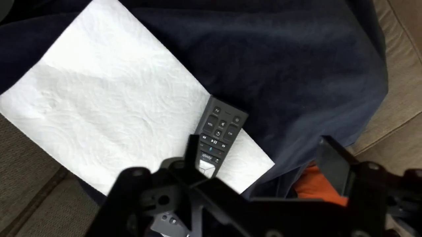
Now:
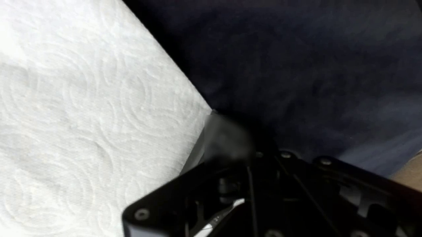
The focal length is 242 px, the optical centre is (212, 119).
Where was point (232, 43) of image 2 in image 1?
[220, 52]
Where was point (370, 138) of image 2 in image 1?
[319, 107]
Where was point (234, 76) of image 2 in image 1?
[223, 73]
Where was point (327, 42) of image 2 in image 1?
[282, 46]
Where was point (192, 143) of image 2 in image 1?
[199, 117]
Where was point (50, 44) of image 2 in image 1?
[114, 63]
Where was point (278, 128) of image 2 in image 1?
[254, 104]
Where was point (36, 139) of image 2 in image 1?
[110, 118]
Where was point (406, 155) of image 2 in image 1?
[359, 120]
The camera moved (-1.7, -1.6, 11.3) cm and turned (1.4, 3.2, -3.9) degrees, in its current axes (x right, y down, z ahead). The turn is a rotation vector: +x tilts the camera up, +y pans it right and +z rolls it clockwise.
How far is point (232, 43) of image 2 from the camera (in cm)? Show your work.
Match in image 1: (220, 52)
Lens distortion: small
Without the rotation = (220, 52) rotated by (-1.4, -3.2, 3.9) degrees = (211, 59)
Shift in x = 211 - 232 = -21 px
Pixels from centre = 211 - 212 = -1 px
Depth = (focal length * move right - pixels from centre * move ahead) / shift = (242 * (-1.7) - (-1) * 11.3) / (-21) = (-411.4 - (-11.3)) / (-21) = -400.1 / (-21) = 19.1 cm
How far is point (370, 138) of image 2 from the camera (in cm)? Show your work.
Match in image 1: (319, 107)
Lens distortion: small
Without the rotation = (319, 107) rotated by (-1.4, -3.2, 3.9) degrees = (304, 120)
Shift in x = 304 - 370 = -66 px
Pixels from centre = 304 - 212 = 92 px
Depth = (focal length * move right - pixels from centre * move ahead) / shift = (242 * (-1.7) - 92 * 11.3) / (-66) = (-411.4 - 1039.6) / (-66) = -1451 / (-66) = 22.0 cm
